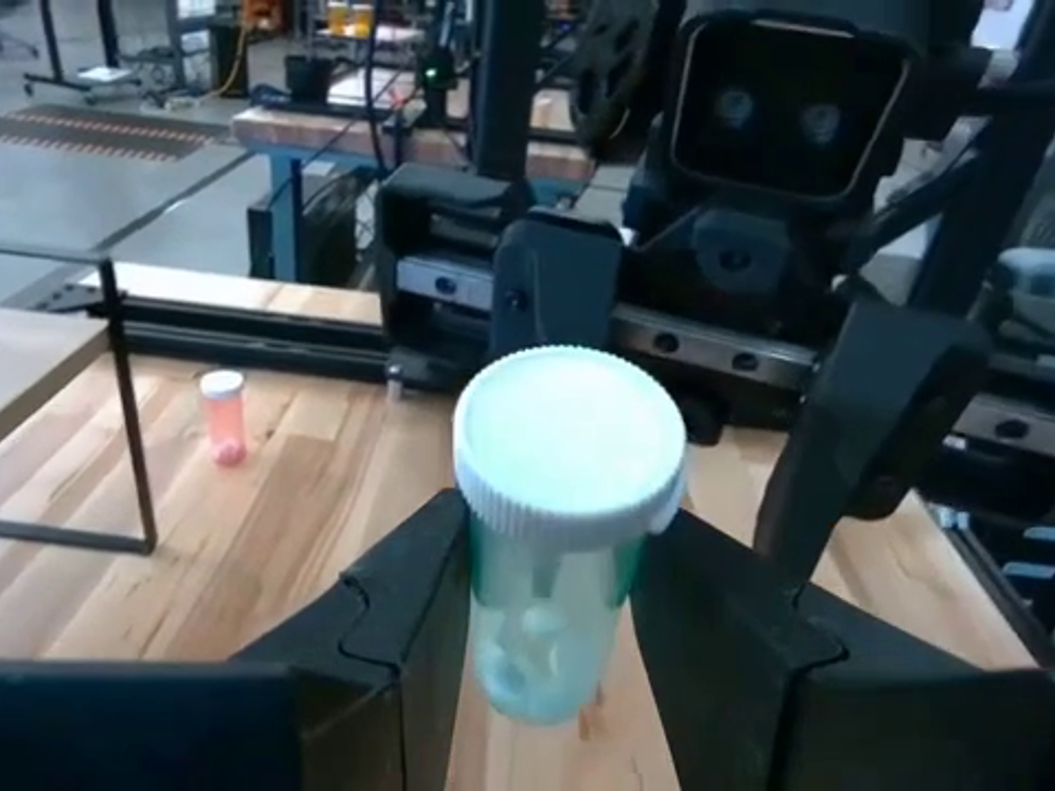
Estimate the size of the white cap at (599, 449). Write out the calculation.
True size ≈ 2.8 cm
Opposite edges: (453, 449), (684, 449)
Size in the image = 684 - 453 = 231 px
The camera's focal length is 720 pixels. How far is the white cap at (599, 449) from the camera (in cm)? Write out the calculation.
Depth = focal length * true size / size in the image = 720 * 2.8 / 231 = 8.7 cm
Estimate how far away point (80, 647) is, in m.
0.350
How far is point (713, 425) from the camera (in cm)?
19.2
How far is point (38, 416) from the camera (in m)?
0.512
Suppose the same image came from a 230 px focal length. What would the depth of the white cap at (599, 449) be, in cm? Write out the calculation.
Depth = focal length * true size / size in the image = 230 * 2.8 / 231 = 2.8 cm
